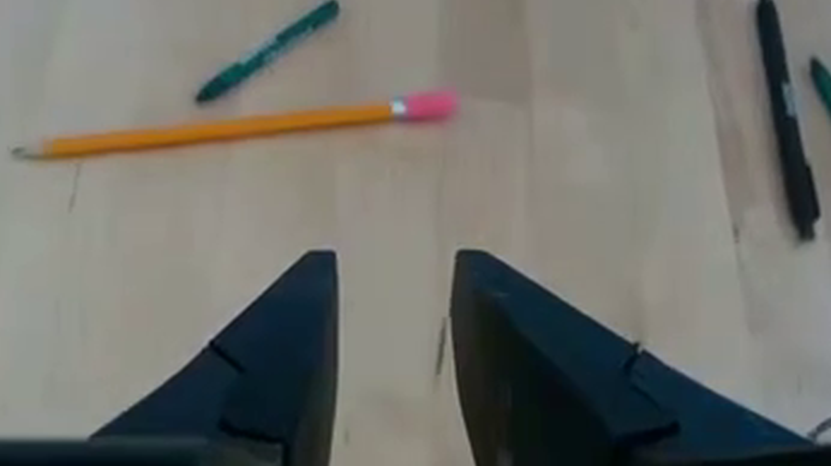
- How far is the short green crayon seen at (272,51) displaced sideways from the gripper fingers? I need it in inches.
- 1.4 in left.
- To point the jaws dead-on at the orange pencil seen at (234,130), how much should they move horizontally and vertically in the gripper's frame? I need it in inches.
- 2.1 in left and 2.1 in down.
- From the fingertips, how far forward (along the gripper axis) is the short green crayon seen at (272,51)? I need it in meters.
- 0.282 m.
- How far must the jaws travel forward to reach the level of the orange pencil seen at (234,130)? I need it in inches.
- 9.7 in.
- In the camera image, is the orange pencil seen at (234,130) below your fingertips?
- No.
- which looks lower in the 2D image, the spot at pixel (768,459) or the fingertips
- The spot at pixel (768,459).
